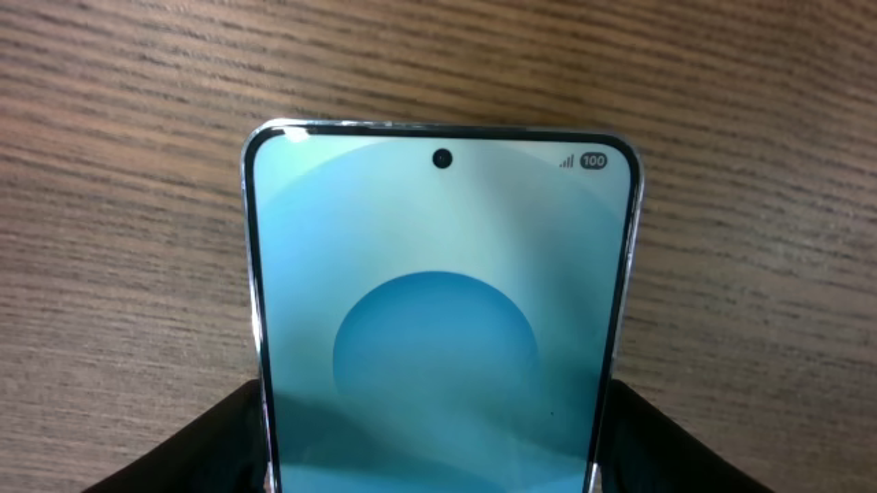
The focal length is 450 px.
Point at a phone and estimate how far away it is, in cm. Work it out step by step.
Position in the image: (440, 234)
Edge pixels: (254, 306), (621, 306)
Apparent size = 621 - 254 = 367 px
Physical size ≈ 6.8 cm
Distance = focal length · physical size / apparent size = 450 · 6.8 / 367 = 8.3 cm
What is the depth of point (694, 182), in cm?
8.9
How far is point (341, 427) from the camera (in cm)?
8.7
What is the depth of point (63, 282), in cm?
9.1
